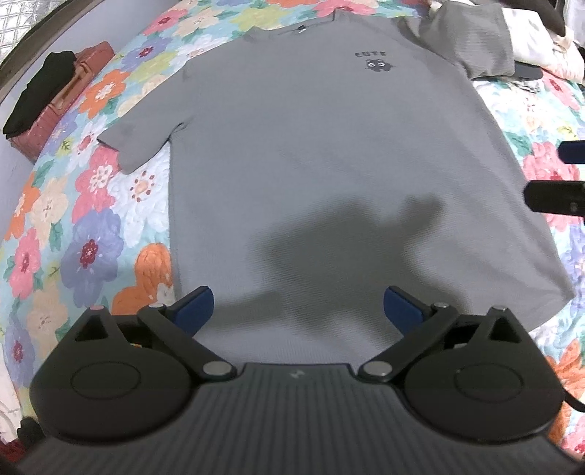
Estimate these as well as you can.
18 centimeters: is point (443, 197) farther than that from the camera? yes
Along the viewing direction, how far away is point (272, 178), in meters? About 0.340 meters.
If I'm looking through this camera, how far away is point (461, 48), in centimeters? Somewhere near 31.3 centimeters.
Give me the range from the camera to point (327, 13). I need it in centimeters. About 44.4 centimeters from the camera.
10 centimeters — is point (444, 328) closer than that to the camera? yes
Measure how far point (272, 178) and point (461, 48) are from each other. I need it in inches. I get 15.4 inches.
